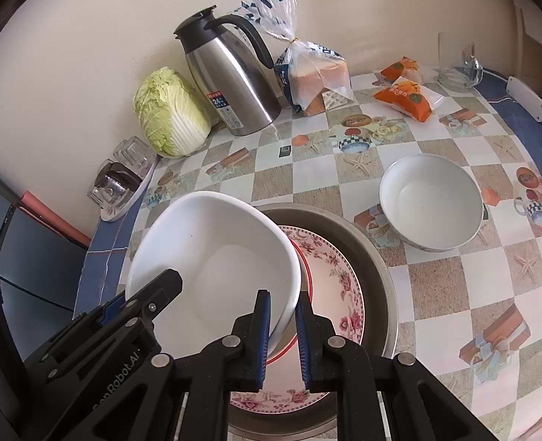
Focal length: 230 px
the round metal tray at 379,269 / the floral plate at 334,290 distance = 1.9 in
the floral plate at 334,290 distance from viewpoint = 7.8 in
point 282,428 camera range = 5.1 in
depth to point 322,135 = 14.2 in
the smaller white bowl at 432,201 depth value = 8.4 in
